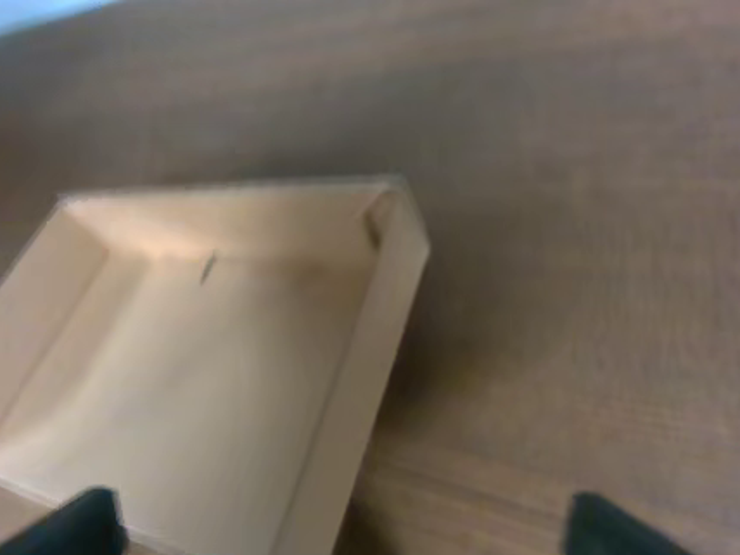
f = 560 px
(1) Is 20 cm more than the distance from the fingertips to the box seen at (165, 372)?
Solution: Yes.
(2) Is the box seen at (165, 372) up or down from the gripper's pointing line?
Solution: Down.
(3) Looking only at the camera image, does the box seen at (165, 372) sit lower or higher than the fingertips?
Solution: Higher.
